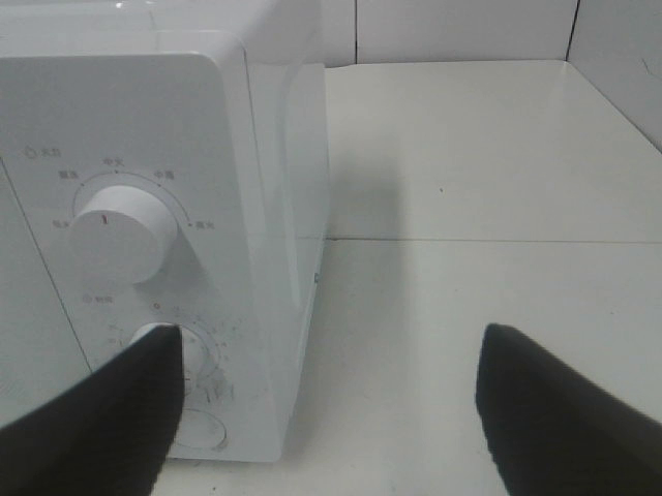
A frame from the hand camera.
### Does the left side of the frame lie nearer to the round button at <122, 235> than the right side does?
yes

### If I pad the canvas so the microwave at <163, 171> ends up centred, which side needs the extra padding, right or left?
left

